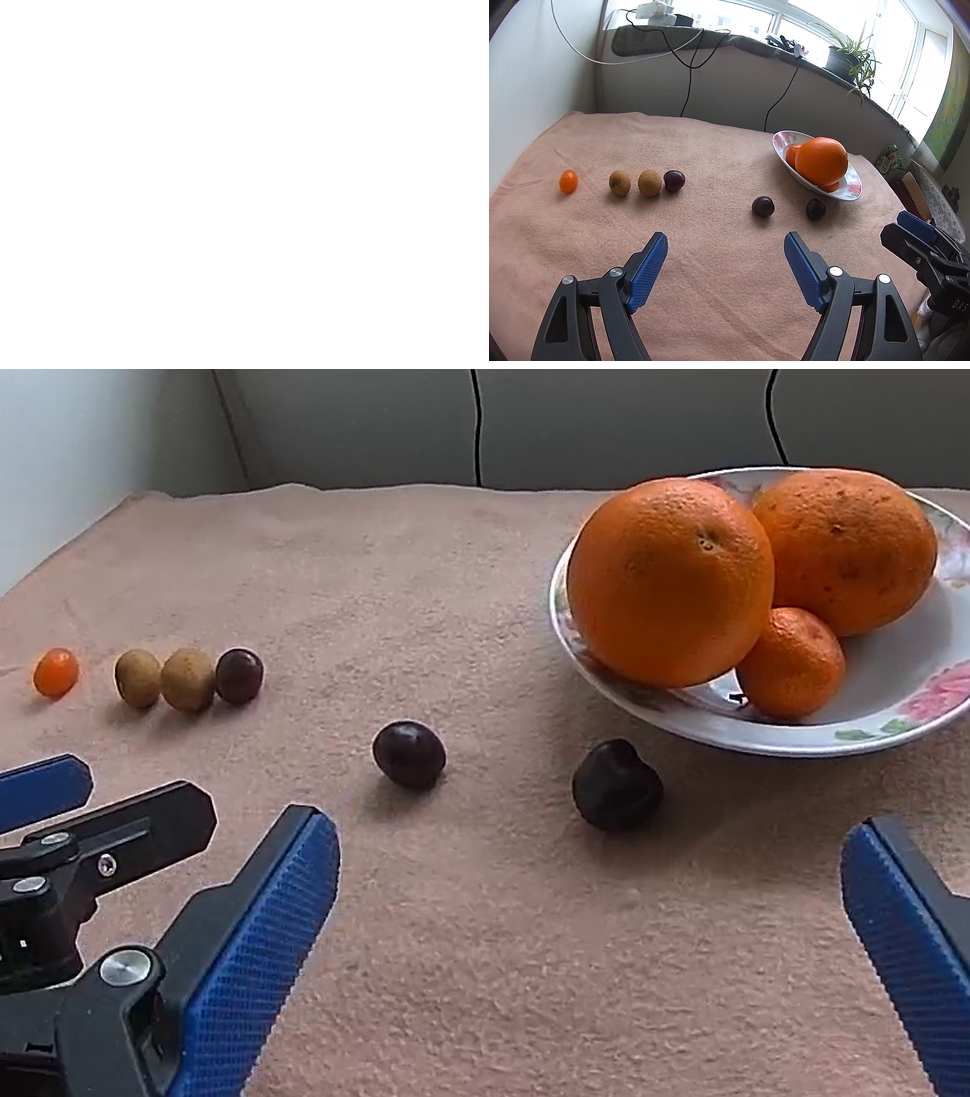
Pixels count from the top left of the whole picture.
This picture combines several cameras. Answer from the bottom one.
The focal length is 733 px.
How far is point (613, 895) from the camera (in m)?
0.199
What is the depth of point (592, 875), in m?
0.207
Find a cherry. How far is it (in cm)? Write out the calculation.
Location: (617, 784)
Endpoints: (584, 758), (647, 822)
Span in pixels = sqrt((647 - 584)^2 + (822 - 758)^2) = 90 px
True span: about 2.8 cm
Distance = focal length * true span / span in pixels = 733 * 2.8 / 90 = 22.8 cm
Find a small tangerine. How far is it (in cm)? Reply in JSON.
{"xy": [792, 661], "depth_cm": 22.8}
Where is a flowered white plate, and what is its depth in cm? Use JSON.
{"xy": [937, 659], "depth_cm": 23.8}
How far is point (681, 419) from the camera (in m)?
0.511
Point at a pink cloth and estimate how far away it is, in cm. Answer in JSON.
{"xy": [582, 1062], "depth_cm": 15.7}
